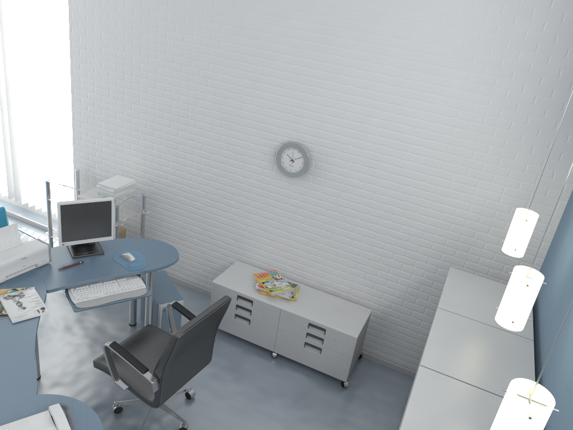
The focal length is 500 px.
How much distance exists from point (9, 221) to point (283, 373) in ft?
11.6

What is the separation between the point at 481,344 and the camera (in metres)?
2.59

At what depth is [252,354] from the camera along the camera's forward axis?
3981 mm

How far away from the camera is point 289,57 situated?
11.9 ft

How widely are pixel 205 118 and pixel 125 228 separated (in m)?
1.50

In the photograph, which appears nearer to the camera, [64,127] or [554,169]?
[554,169]

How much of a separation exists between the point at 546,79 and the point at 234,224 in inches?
101

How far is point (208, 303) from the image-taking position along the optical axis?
4.53 meters

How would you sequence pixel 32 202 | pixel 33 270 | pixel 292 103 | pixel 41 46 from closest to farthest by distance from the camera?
1. pixel 33 270
2. pixel 292 103
3. pixel 41 46
4. pixel 32 202

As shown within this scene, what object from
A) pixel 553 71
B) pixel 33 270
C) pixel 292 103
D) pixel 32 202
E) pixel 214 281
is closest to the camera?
pixel 553 71

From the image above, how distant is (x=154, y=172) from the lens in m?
4.47

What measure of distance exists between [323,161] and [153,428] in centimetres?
219

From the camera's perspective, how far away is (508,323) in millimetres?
2104

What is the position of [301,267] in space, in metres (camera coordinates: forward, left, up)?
(4.15, -0.13, -0.44)

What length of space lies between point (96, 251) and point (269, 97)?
5.62ft

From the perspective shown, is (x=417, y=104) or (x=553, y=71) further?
(x=417, y=104)

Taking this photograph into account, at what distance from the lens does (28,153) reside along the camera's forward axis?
5172 millimetres

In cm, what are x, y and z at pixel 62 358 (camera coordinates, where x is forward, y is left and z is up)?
(365, 165, -105)

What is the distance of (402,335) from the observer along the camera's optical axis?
3964 mm

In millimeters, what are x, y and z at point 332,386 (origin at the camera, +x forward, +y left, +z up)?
(3781, -352, -1307)

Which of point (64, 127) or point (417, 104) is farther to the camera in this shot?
point (64, 127)

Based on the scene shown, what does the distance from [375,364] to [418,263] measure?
98cm

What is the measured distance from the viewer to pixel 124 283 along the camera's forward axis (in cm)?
338
